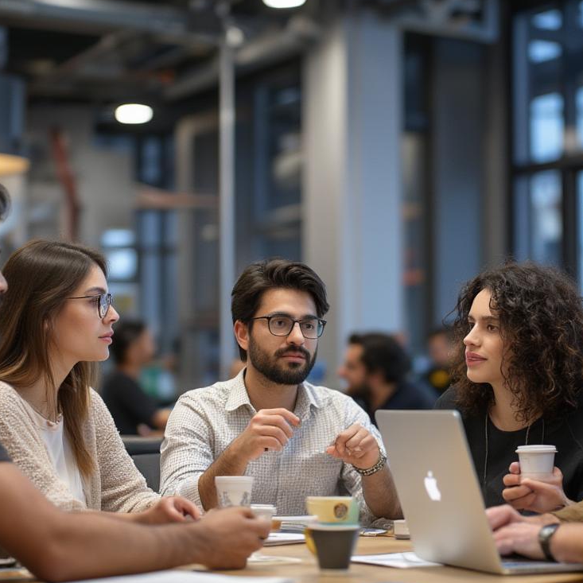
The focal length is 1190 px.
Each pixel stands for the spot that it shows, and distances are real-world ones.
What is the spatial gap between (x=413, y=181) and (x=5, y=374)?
7.61 meters

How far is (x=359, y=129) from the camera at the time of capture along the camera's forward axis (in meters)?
8.98

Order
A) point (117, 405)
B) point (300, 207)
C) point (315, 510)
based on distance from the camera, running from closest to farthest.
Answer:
point (315, 510) < point (117, 405) < point (300, 207)

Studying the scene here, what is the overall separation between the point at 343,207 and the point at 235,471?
6.31 metres

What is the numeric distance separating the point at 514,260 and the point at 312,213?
6.03m

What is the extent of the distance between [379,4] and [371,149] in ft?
3.59

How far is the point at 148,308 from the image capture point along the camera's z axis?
912 cm

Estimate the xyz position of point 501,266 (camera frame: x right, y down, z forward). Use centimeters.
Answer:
(54, -7, 311)

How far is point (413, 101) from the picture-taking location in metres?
10.0

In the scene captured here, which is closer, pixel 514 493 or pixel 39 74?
pixel 514 493

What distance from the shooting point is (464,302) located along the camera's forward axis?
316 centimetres

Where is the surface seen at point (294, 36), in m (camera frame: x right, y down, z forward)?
(0.02, -1.94, 9.14)

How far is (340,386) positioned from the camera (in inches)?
318

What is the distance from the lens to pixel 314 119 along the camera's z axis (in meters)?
9.23

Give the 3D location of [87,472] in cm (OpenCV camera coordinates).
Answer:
(-48, 42, 278)

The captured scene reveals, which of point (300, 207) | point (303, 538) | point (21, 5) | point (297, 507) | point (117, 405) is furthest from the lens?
point (300, 207)

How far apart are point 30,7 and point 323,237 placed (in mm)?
2691

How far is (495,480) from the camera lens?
279 centimetres

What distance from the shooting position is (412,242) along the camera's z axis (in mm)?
9916

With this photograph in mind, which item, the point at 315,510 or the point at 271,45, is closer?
the point at 315,510

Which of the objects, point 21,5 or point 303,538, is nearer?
point 303,538

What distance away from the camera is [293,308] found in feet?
10.7

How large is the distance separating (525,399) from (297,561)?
948 mm
